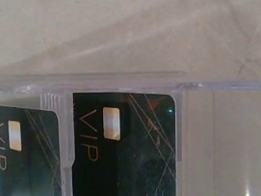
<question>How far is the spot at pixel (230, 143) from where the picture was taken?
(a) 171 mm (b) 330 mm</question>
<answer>a</answer>
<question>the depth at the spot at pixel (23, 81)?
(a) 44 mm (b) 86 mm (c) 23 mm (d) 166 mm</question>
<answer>d</answer>
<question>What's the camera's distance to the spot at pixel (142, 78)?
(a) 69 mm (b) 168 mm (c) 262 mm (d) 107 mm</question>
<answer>b</answer>
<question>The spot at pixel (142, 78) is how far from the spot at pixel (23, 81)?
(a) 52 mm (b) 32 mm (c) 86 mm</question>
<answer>a</answer>
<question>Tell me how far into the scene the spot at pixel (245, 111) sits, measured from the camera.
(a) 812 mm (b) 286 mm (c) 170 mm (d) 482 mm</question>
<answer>c</answer>
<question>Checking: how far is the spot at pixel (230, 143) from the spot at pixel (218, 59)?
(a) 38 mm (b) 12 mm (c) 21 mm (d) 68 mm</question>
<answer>a</answer>
